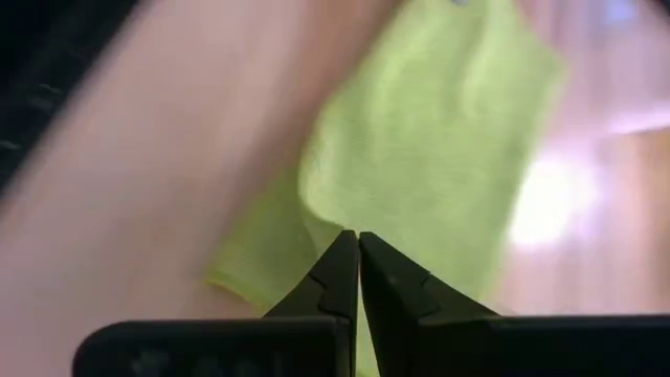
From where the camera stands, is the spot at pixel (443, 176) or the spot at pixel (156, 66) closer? Comparing how far the spot at pixel (443, 176) and the spot at pixel (156, 66) are from the camera, the nearer is the spot at pixel (156, 66).
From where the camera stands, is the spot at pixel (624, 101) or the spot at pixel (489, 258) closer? Comparing how far the spot at pixel (624, 101) and the spot at pixel (489, 258) are from the camera, the nearer is the spot at pixel (489, 258).
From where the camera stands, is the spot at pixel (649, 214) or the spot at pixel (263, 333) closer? Comparing how far the spot at pixel (649, 214) and the spot at pixel (263, 333) are from the camera, the nearer is the spot at pixel (263, 333).
